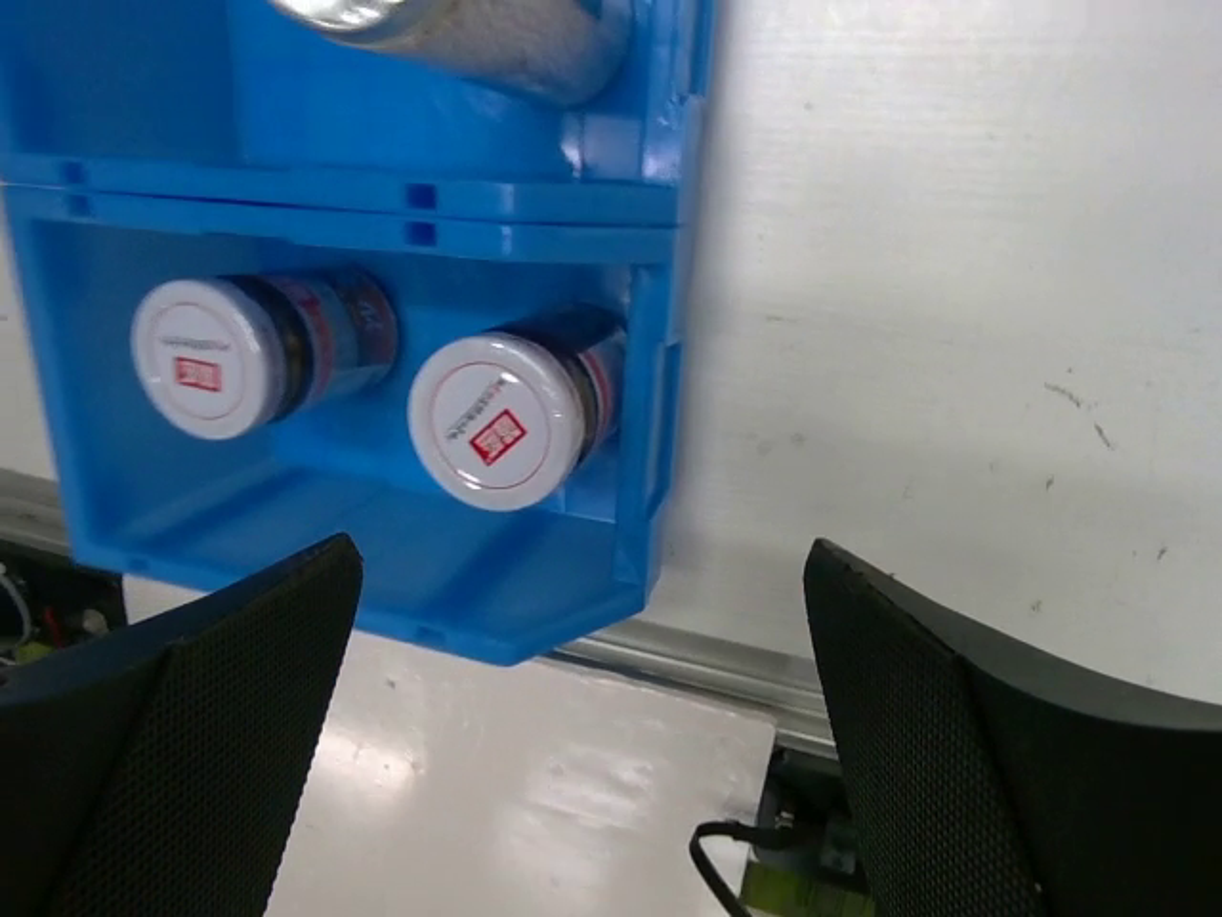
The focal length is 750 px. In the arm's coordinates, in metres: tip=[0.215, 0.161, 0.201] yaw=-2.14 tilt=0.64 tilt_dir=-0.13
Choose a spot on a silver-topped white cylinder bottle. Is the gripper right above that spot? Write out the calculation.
Silver-topped white cylinder bottle: pixel (558, 52)
Going straight down, the gripper lands at: (733, 378)
Gap right in the image ~ -0.052 m
Gap up in the image ~ 0.116 m
Image right, in the arm's axes = (cos(yaw), sin(yaw)) = (cos(-2.14), sin(-2.14)) = (-0.539, -0.842)
Image up, in the arm's axes = (-sin(yaw), cos(yaw)) = (0.842, -0.539)
Move = gap right * image right + gap up * image up = -0.052 * (-0.539, -0.842) + 0.116 * (0.842, -0.539) = (0.126, -0.019) m
Goal = tip + move = (0.215, 0.161) + (0.126, -0.019) = (0.341, 0.142) m
Length of the move = sqrt(0.126**2 + (-0.019)**2) = 0.127 m
Lined up (within 0.02 m)? 0.127 >= 0.02, so no
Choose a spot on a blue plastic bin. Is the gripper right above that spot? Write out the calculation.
Blue plastic bin: pixel (493, 587)
Going straight down, the gripper lands at: (733, 378)
Gap right in the image ~ -0.080 m
Gap up in the image ~ -0.075 m
Image right, in the arm's axes = (cos(yaw), sin(yaw)) = (cos(-2.14), sin(-2.14)) = (-0.539, -0.842)
Image up, in the arm's axes = (-sin(yaw), cos(yaw)) = (0.842, -0.539)
Move = gap right * image right + gap up * image up = -0.080 * (-0.539, -0.842) + (-0.075) * (0.842, -0.539) = (-0.020, 0.108) m
Goal = tip + move = (0.215, 0.161) + (-0.020, 0.108) = (0.195, 0.269) m
Length of the move = sqrt((-0.020)**2 + 0.108**2) = 0.110 m
Lined up (within 0.02 m)? 0.110 >= 0.02, so no
